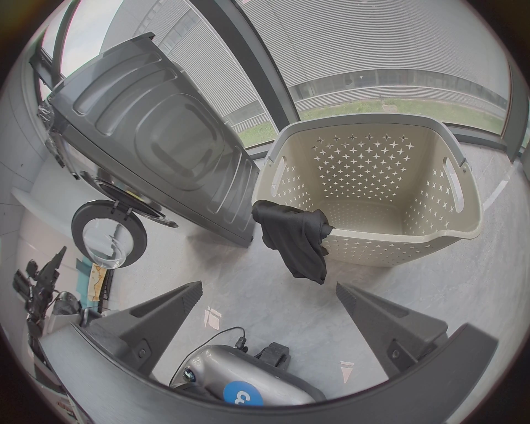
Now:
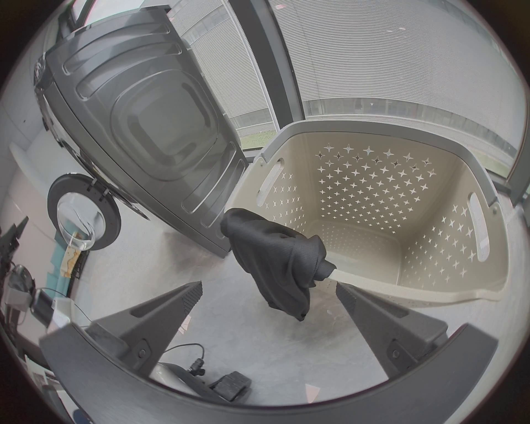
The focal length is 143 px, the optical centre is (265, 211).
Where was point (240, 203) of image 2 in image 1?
[260, 196]
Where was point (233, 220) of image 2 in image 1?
[260, 208]
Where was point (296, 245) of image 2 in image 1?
[304, 217]
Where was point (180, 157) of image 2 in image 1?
[198, 168]
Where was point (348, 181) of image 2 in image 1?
[342, 164]
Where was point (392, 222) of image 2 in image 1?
[388, 192]
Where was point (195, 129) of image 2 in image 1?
[205, 142]
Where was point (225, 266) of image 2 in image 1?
[250, 255]
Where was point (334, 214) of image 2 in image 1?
[336, 193]
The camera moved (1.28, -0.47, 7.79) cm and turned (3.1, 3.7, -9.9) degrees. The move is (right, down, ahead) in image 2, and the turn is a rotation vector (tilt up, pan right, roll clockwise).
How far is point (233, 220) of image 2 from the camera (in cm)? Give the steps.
In image 1: (260, 208)
Lens distortion: small
Corrected for the turn = (260, 208) rotated by (-3.1, -3.7, 9.9) degrees = (251, 214)
Parallax in x = 251 - 233 = 18 px
Pixels from centre = 251 - 265 = -14 px
Depth = (focal length · move right - pixels from centre · move ahead) / parallax = (143 · 1.28 - (-14) · 7.79) / 18 = (183.04 - (-109.06)) / 18 = 292.1 / 18 = 16.2 cm
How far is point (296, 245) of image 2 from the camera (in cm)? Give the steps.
In image 1: (304, 217)
Lens distortion: small
Corrected for the turn = (304, 217) rotated by (-3.1, -3.7, 9.9) degrees = (292, 230)
Parallax in y = 230 - 245 = -15 px
Pixels from centre = 230 - 211 = 19 px
Depth = (focal length · move down - pixels from centre · move ahead) / parallax = (143 · (-0.47) - 19 · 7.79) / (-15) = (-67.21 - 148.01) / (-15) = -215.22 / (-15) = 14.3 cm
